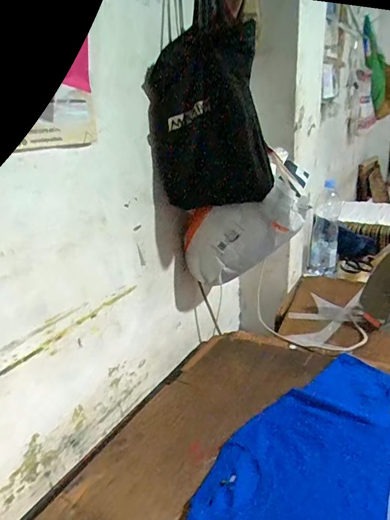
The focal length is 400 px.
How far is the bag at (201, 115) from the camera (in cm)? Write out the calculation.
Edge pixels: (195, 23), (217, 206)
Actual size ≈ 38.1 cm
Apparent size = √((217 − 195)² + (206 − 23)²) = 184 px
Depth = focal length × actual size / apparent size = 400 × 38.1 / 184 = 82.8 cm
